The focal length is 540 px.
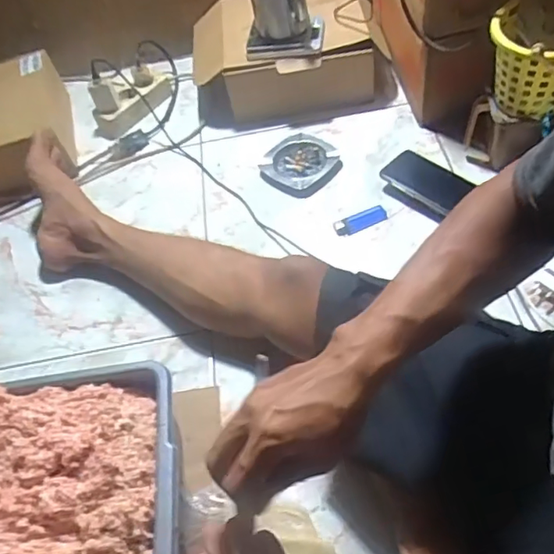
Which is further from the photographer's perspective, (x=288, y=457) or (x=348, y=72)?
(x=348, y=72)

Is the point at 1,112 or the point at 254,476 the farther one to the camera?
the point at 1,112

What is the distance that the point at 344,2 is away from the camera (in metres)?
1.023

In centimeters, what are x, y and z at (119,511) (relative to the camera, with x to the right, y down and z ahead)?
(-13.9, 20.9, 48.5)

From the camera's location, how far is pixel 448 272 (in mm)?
418

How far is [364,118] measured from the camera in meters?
0.975

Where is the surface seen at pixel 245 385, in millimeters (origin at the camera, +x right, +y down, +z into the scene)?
(-39, 138, 689)

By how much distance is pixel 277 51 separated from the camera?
914 mm

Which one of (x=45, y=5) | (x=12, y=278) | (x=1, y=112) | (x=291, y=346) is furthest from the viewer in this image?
(x=45, y=5)

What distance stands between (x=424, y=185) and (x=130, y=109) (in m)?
0.560

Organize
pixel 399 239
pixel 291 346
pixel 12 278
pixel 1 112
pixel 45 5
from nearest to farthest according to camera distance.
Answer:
pixel 291 346 < pixel 399 239 < pixel 12 278 < pixel 1 112 < pixel 45 5

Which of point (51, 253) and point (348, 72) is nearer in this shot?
point (51, 253)

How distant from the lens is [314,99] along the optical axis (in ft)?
3.178

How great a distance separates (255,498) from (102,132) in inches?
33.36

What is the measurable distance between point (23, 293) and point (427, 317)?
2.165 feet

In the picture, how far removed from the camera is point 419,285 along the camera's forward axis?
418 millimetres

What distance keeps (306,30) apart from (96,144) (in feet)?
1.460

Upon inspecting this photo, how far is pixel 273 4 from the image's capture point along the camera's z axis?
0.899m

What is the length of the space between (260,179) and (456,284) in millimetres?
550

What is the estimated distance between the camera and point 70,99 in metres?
1.130

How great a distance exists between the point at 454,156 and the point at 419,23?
0.209 m

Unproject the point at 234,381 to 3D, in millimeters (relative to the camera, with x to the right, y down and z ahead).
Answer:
(-53, 133, 692)

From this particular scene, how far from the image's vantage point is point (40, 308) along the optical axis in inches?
32.21
